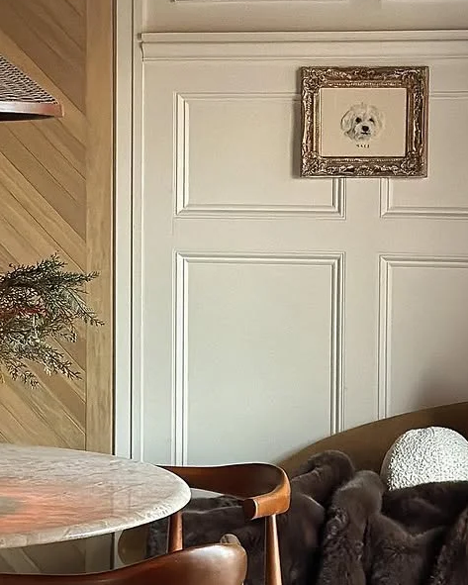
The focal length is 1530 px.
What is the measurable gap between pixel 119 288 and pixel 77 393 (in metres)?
0.39

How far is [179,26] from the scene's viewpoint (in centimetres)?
507

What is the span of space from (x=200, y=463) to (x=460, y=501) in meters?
1.19

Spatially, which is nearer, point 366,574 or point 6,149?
point 366,574

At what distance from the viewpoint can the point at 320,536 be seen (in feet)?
13.5

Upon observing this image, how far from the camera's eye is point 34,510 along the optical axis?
2.71m

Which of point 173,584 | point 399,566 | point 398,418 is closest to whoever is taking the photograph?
point 173,584

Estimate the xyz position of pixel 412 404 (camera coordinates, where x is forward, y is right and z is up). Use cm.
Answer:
(495, 58, -36)

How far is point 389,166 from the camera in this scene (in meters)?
4.91

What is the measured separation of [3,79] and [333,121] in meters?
2.47

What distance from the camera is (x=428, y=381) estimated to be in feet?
16.2

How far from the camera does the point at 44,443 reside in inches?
206

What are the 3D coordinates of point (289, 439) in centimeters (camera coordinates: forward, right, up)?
(506, 18, -49)

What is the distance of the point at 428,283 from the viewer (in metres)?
4.93

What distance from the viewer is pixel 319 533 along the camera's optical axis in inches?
163

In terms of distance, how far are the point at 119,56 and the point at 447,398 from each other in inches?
61.5

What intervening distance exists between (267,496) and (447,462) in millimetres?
1523

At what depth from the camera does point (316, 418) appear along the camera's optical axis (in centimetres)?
504

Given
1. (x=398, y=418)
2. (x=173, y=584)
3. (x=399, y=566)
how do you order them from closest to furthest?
(x=173, y=584)
(x=399, y=566)
(x=398, y=418)

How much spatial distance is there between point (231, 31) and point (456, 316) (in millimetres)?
1189

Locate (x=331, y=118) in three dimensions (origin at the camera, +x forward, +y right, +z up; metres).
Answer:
(4.93, 0.32, 0.56)

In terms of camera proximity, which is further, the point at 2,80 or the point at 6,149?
the point at 6,149

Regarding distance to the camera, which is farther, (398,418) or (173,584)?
(398,418)
